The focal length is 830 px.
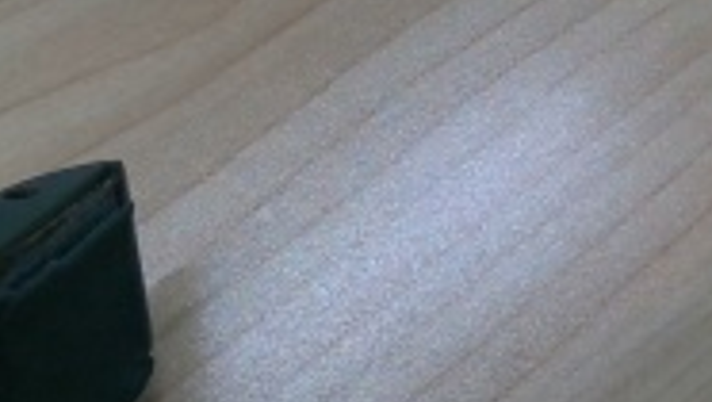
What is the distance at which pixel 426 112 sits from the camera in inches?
4.61

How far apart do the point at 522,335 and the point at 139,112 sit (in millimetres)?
60

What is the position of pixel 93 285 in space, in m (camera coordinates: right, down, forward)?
(-0.023, 0.008, 0.080)

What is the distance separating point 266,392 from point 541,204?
1.68 inches

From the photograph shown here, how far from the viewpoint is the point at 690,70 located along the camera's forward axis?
0.117 m

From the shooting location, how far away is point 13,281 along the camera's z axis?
2.79 inches

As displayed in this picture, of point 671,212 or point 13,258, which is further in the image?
point 671,212

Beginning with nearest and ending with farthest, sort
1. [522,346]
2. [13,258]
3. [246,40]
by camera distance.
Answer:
[13,258]
[522,346]
[246,40]

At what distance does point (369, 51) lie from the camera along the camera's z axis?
122 millimetres

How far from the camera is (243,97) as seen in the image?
12.0 centimetres

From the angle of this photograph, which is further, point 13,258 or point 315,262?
point 315,262

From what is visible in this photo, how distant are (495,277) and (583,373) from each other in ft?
0.054

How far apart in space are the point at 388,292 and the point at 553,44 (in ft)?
0.147

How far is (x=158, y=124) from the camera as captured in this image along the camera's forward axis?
0.119m

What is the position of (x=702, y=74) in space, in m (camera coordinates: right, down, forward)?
(0.051, -0.019, 0.117)

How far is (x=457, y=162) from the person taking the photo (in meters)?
0.114

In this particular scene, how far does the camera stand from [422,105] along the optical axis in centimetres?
11.8

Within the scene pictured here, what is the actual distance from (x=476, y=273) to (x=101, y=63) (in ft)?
0.198

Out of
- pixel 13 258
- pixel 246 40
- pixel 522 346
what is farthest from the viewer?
pixel 246 40

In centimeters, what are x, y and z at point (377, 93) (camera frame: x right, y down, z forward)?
(0.3, -1.5, 11.9)

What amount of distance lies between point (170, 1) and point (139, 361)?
55 millimetres

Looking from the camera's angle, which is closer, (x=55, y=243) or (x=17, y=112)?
(x=55, y=243)

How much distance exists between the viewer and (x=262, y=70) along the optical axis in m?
0.122
